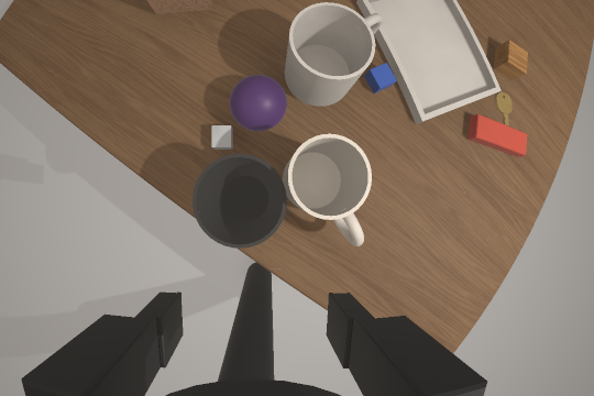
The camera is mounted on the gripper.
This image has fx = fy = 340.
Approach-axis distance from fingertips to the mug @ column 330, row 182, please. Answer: 188 mm
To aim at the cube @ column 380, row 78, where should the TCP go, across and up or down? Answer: 132 mm to the right, then 183 mm up
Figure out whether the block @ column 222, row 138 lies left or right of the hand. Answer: left
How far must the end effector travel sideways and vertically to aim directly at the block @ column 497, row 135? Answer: 286 mm to the right, then 131 mm up
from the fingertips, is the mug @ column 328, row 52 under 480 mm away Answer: yes
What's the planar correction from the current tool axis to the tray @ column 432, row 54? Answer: 213 mm to the right, then 229 mm up
